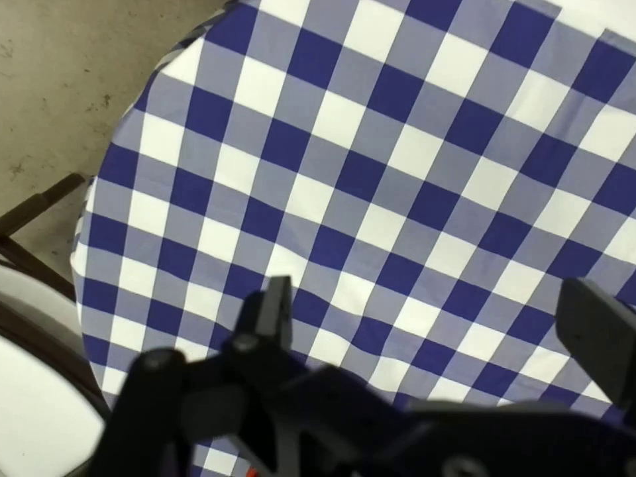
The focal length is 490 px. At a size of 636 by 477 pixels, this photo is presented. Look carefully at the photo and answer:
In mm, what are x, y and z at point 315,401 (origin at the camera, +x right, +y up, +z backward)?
(0, -30, -90)

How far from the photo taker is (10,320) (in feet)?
3.32

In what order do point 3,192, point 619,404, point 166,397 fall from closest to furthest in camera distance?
point 166,397 → point 619,404 → point 3,192

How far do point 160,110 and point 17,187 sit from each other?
3.855ft

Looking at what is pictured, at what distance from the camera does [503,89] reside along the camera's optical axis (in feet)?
1.45

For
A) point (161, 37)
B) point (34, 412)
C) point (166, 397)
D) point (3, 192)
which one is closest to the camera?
point (166, 397)

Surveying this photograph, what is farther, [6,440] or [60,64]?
[60,64]

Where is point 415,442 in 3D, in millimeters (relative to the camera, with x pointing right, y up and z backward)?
(15, -33, -77)

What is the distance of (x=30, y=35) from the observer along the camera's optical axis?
48.42 inches

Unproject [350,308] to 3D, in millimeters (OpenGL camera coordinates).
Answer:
(38, -81, -564)

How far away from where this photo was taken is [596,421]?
0.09 metres

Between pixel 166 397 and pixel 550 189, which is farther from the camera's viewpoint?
pixel 550 189

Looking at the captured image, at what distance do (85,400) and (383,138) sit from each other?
83.5cm

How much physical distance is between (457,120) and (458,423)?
16.13 inches

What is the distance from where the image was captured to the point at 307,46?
0.45 meters

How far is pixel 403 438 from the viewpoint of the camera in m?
0.08

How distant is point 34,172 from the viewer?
140.2 cm

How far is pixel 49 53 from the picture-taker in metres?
1.24

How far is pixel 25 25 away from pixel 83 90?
189 mm

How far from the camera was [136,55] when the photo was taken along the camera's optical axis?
3.994 feet

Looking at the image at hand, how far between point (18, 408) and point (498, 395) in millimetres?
951

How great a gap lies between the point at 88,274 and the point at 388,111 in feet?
1.32

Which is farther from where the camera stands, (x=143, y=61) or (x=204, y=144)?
(x=143, y=61)
